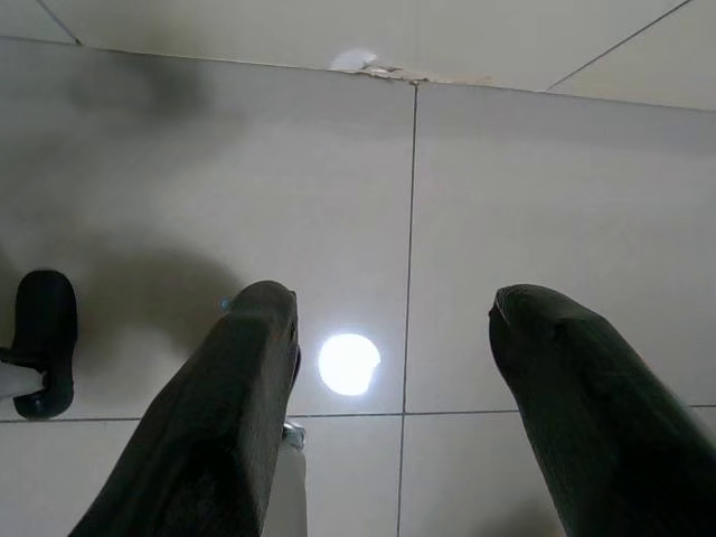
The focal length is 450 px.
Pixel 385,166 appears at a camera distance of 699 mm.
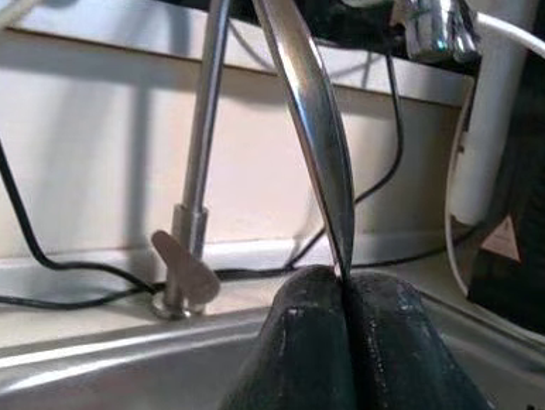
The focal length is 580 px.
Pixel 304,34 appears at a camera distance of 93 mm.
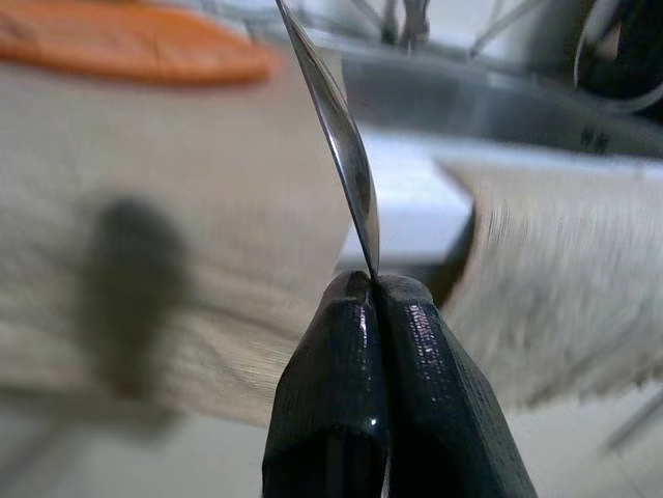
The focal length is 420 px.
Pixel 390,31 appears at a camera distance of 696 mm.
